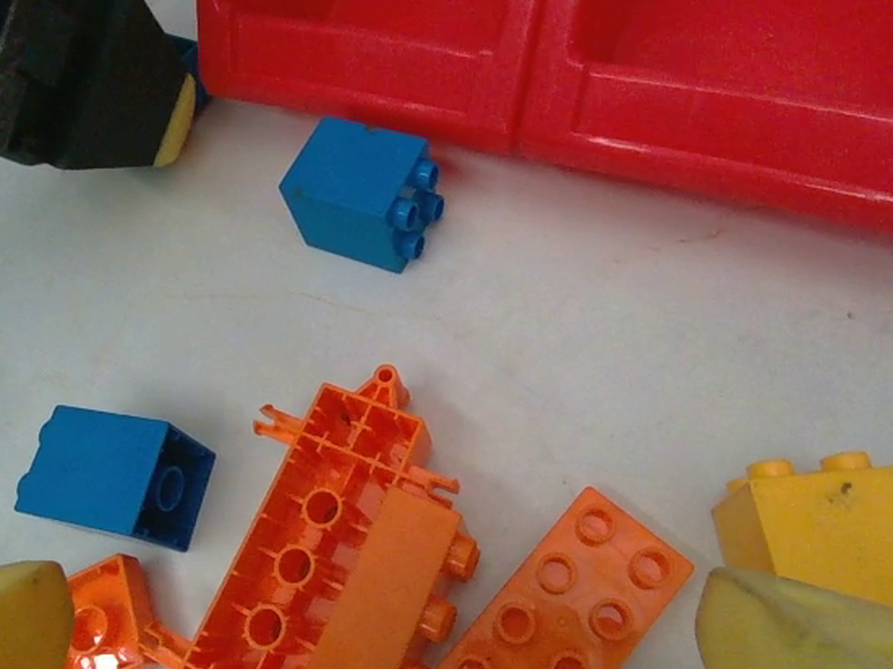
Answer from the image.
<question>Sweeping your gaze from the left side of the picture, which of the orange brick seen at (x=558, y=632) or the yellow brick seen at (x=820, y=530) would you notice earlier?</question>
<answer>the orange brick</answer>
<question>In a horizontally flipped print of this photo, which half, right or left, should you tell a friend to check for the yellow brick seen at (x=820, y=530)?</question>
<answer>left</answer>
<question>Treated as a south-up map, would the orange brick seen at (x=558, y=632) lie to the south of the yellow brick seen at (x=820, y=530)?</question>
<answer>no</answer>
